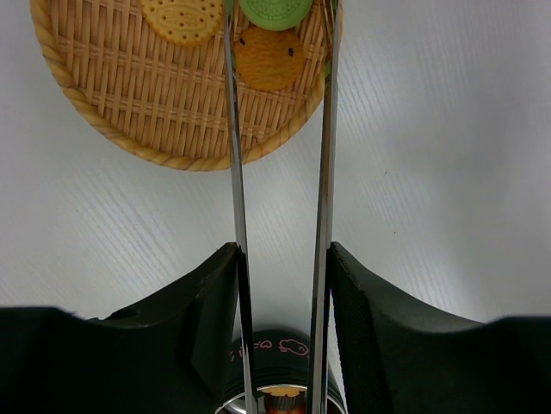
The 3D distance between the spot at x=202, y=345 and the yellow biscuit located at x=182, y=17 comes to 188 mm.
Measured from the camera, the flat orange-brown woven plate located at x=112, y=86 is 209 mm away.
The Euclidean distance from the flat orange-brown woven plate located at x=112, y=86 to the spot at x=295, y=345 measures 238 mm.
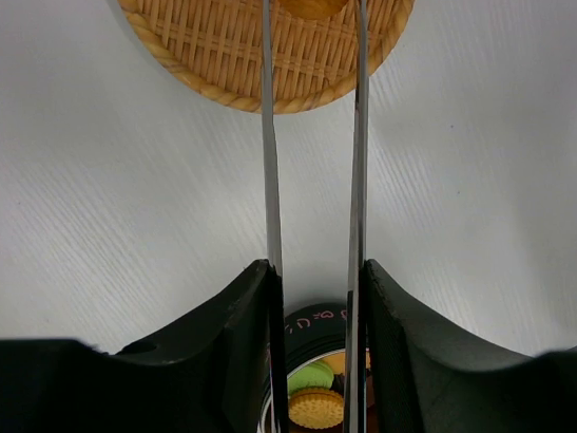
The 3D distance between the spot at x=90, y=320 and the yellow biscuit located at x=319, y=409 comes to 186 mm.
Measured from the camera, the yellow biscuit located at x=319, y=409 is 323 mm away.
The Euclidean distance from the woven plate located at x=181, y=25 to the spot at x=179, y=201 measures 111 mm.
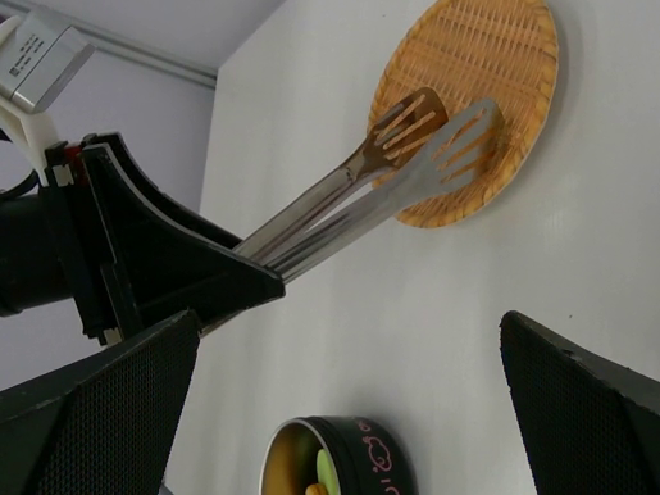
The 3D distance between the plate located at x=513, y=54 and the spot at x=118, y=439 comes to 310 mm.
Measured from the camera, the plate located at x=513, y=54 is 313 mm away.
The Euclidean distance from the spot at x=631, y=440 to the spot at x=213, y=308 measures 222 mm.
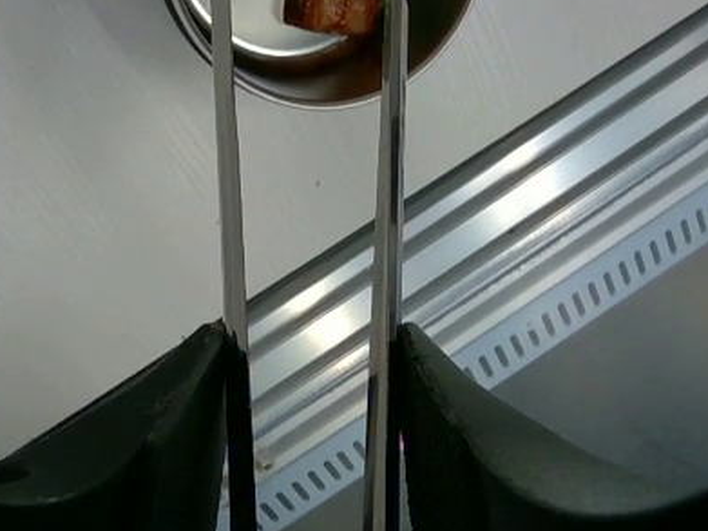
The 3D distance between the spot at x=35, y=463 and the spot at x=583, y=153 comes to 356 mm.
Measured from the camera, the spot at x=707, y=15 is 376 mm away.
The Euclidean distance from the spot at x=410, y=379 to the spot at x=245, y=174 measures 222 mm.
